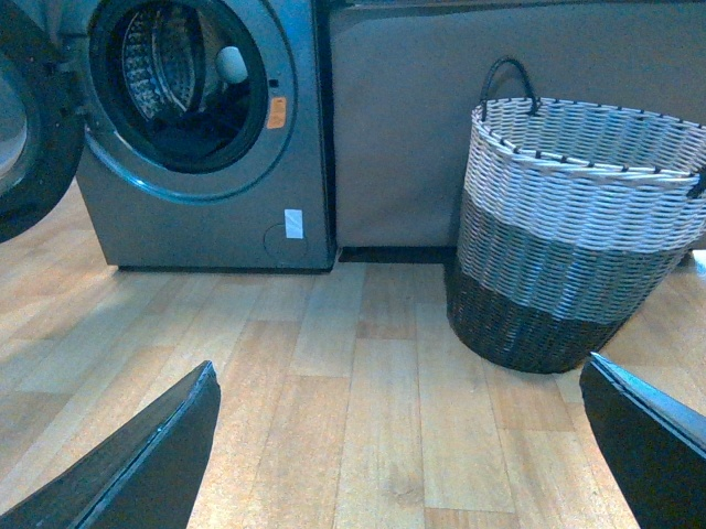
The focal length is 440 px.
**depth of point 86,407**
~78.1 centimetres.

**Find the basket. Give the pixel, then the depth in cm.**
574,231, 67.7 centimetres

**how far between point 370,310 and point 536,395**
~39.2 centimetres.

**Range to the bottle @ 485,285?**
I don't see a bottle.

